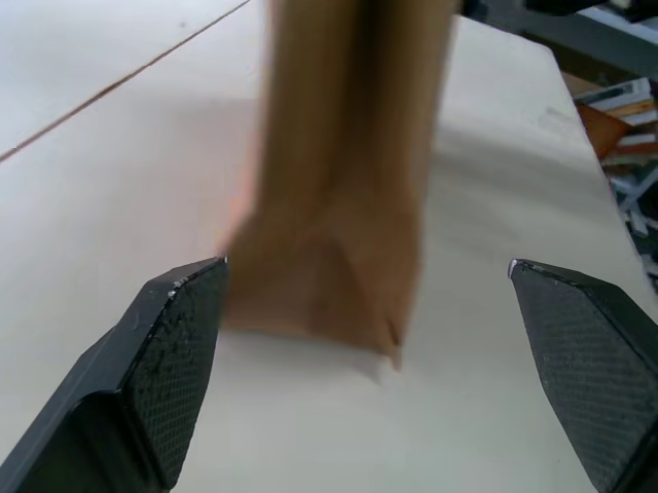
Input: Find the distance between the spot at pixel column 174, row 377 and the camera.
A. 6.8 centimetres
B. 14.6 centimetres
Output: A
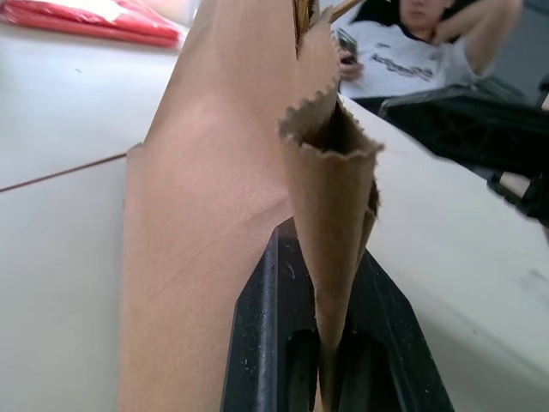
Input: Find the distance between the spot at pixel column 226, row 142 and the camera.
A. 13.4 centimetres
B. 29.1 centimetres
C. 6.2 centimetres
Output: A
